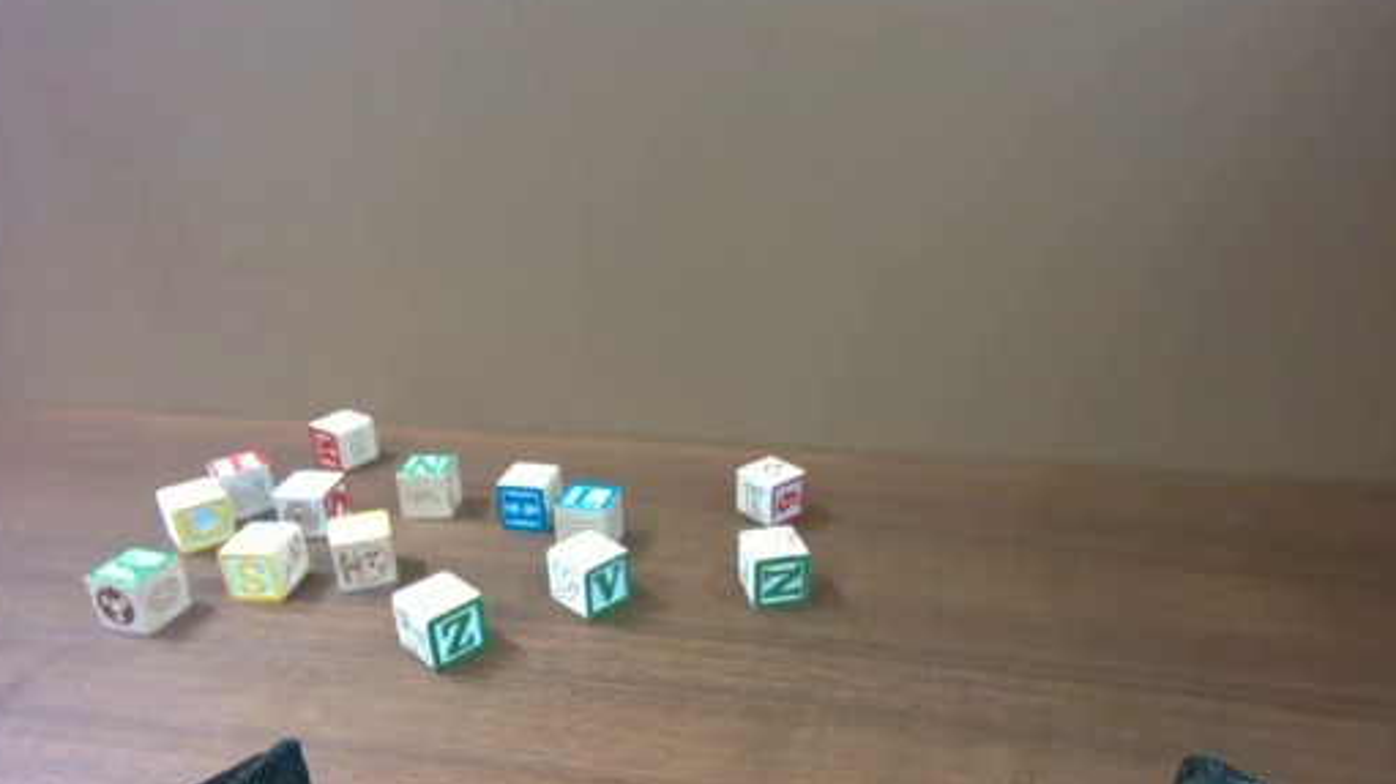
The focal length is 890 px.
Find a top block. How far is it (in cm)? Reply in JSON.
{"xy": [342, 435], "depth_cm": 59.4}
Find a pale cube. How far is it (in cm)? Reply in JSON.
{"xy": [135, 585], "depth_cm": 42.7}
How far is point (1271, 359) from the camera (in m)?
0.574
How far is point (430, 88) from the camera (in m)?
0.568
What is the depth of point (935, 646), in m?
0.433
